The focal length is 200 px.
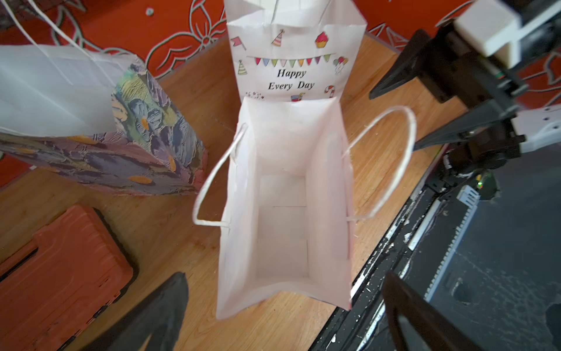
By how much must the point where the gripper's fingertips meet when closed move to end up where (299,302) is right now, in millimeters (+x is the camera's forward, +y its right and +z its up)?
(294, 32, -196)

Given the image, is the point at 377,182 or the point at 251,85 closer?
the point at 251,85

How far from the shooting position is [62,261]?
1.170 ft

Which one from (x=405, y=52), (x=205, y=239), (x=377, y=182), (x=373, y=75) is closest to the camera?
(x=405, y=52)

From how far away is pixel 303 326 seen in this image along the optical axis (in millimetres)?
375

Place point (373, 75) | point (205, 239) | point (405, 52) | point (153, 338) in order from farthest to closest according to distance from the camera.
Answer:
point (373, 75) → point (205, 239) → point (405, 52) → point (153, 338)

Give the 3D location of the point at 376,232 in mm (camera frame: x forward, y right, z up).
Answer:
(440, 207, -131)

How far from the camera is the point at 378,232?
0.440 meters

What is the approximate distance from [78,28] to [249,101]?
1.491 ft

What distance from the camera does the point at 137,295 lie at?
0.386 meters

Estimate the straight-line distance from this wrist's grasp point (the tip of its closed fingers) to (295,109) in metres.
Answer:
0.228

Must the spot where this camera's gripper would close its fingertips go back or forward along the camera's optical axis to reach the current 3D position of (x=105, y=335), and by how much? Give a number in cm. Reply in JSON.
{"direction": "back", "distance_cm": 3.5}

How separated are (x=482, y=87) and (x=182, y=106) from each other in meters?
0.610

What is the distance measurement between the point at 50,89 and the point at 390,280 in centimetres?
48.4

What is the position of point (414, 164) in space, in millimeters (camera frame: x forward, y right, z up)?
(502, 333, 13)

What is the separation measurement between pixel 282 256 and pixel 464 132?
0.351 meters

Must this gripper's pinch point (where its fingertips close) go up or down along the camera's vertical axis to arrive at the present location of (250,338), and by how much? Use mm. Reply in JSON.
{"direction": "down", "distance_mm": 245}

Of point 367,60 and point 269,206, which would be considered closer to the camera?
point 269,206

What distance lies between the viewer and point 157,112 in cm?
29.5

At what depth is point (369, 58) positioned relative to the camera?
0.635 meters

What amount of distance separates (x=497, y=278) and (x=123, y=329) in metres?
0.632

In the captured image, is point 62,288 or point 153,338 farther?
point 62,288

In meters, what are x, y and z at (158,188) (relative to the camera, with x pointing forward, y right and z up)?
(0.403, -0.258, -0.036)

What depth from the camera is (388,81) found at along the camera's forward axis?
0.252 m

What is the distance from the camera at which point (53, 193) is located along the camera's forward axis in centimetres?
45.5

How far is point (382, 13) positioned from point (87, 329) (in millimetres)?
1095

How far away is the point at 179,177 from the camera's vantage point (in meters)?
0.353
